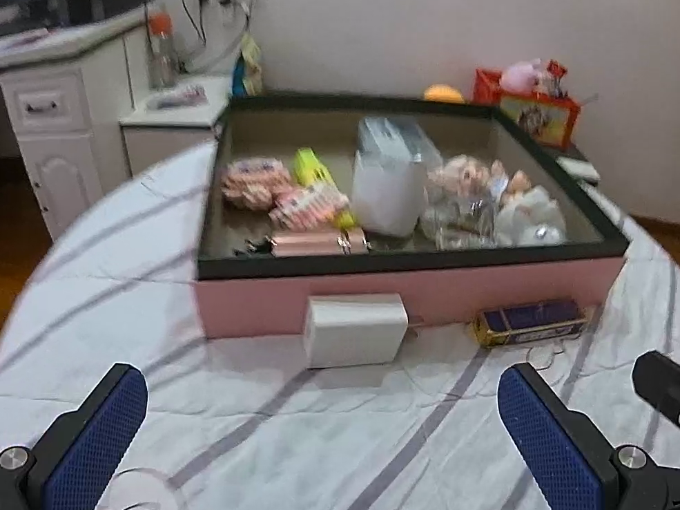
### What camera-frame translation would place the box located at (246, 296) exactly where the white charger block located at (349, 330) is (left/right, up/down, forward/back)?
right: 5.3 centimetres, down: 1.6 centimetres, back: 0.9 centimetres

### Would the white charger block located at (349, 330) be too wide for fingers opened to 3 centimetres? Yes or no?
yes

